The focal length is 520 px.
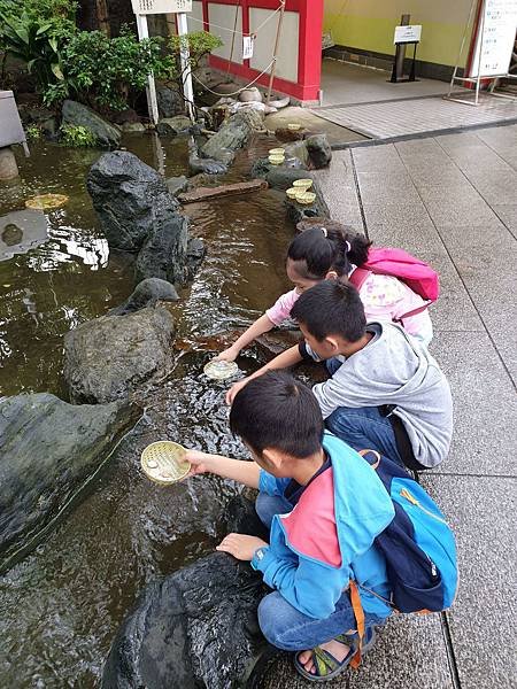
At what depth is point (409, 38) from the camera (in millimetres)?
10617

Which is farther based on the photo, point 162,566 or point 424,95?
point 424,95

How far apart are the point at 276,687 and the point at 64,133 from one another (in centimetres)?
921

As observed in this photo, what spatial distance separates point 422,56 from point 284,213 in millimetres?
8335

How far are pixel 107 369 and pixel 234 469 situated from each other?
139 cm

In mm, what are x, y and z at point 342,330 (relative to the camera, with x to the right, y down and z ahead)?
(324, -55, 2002)

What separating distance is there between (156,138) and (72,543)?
8.35 meters

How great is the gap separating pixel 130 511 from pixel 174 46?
363 inches

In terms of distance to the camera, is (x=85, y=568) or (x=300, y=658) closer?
(x=300, y=658)

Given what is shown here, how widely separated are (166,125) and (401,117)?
13.5 ft

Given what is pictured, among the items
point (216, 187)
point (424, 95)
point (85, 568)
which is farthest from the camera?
point (424, 95)

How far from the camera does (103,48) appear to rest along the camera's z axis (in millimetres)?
8742

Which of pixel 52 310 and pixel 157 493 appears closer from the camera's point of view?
pixel 157 493

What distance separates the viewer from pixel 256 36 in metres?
10.9

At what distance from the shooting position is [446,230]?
514cm

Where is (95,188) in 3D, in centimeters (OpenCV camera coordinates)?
(-165, -158, 531)

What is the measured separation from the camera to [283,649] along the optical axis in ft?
5.67

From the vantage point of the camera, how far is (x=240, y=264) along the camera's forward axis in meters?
4.71

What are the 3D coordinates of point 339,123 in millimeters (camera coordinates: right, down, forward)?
(1307, -3568, 8414)

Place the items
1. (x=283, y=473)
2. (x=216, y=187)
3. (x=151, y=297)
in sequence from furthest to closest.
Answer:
(x=216, y=187)
(x=151, y=297)
(x=283, y=473)

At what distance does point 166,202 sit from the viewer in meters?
5.32

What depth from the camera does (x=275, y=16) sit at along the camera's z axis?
10086 mm

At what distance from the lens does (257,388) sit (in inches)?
59.6
